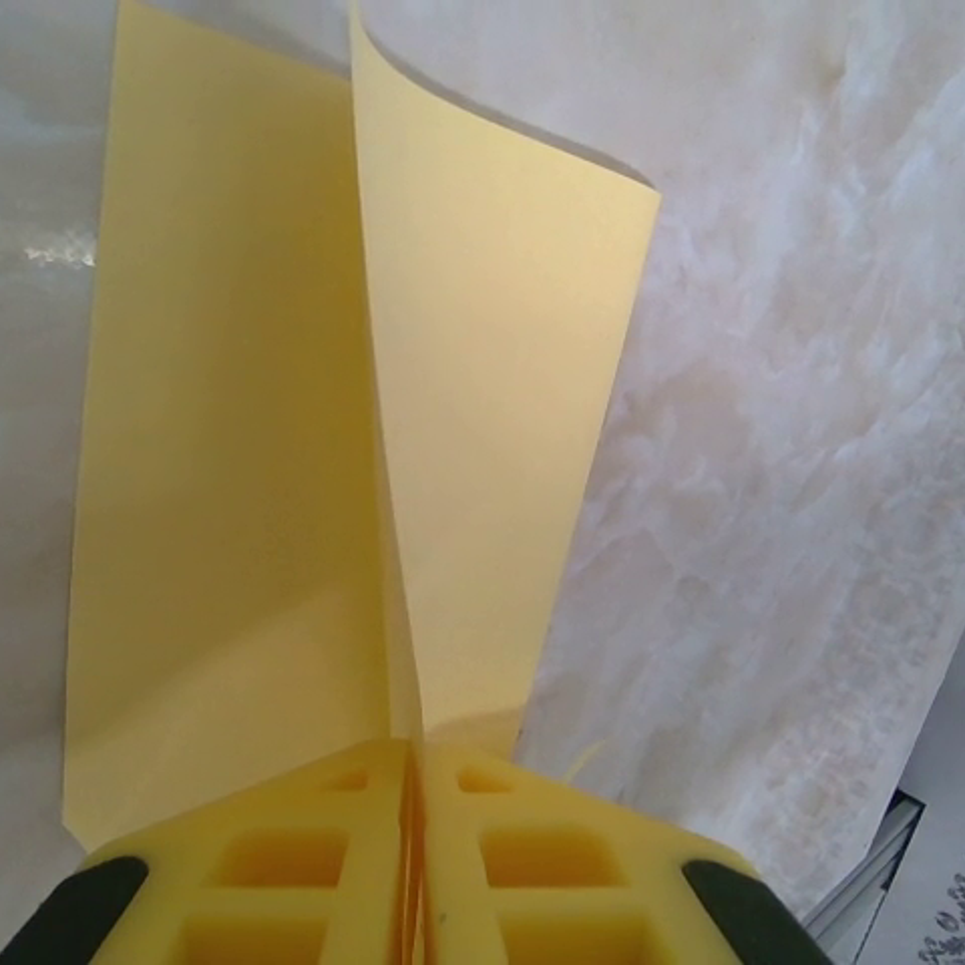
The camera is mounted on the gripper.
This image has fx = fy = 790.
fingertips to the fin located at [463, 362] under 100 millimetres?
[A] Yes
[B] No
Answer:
A
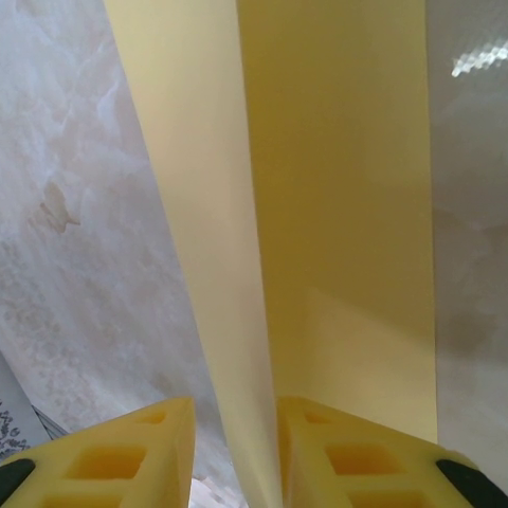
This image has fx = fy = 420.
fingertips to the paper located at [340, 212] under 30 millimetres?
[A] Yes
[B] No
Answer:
B
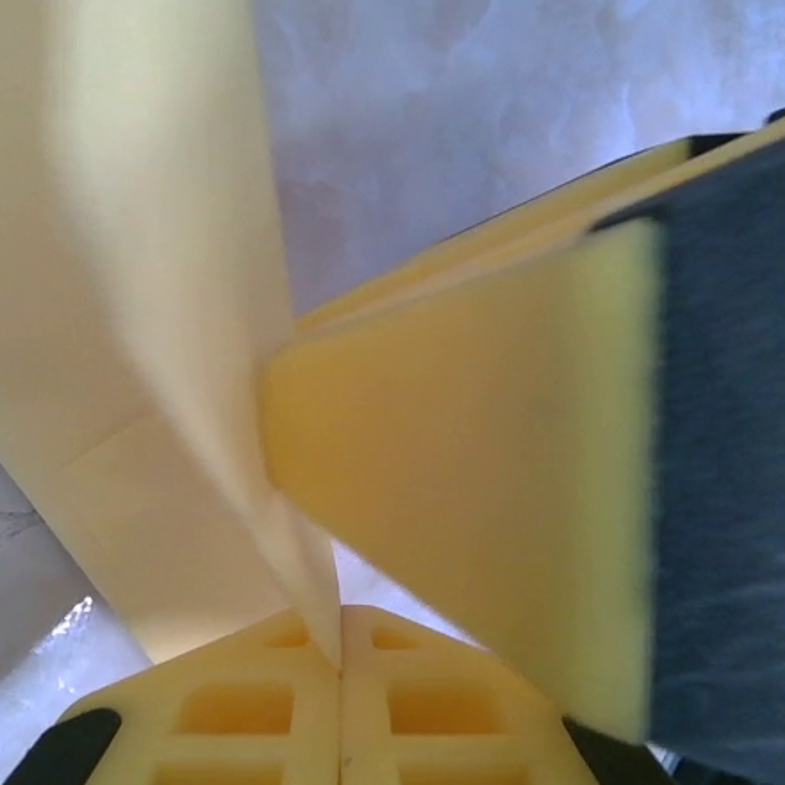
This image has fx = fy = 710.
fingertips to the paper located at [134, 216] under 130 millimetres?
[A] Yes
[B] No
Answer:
A
